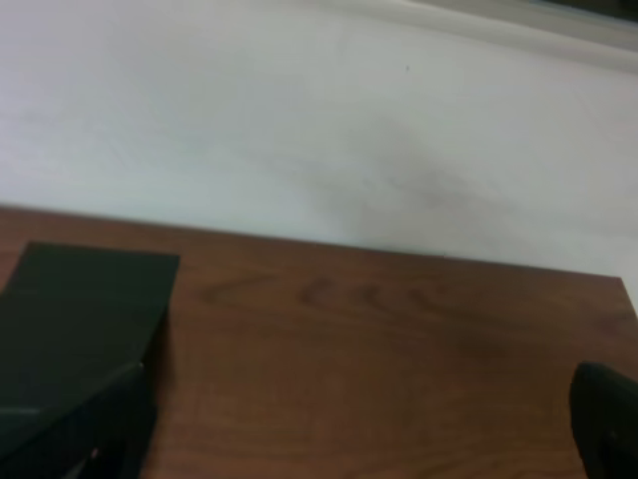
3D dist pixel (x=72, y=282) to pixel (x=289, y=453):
14.1in
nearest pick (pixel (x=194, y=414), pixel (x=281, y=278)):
pixel (x=194, y=414)
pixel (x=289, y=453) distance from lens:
20.0in
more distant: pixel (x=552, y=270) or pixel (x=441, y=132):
pixel (x=552, y=270)
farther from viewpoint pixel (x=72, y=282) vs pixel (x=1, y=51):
pixel (x=72, y=282)
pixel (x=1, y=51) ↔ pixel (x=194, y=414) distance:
17.9in
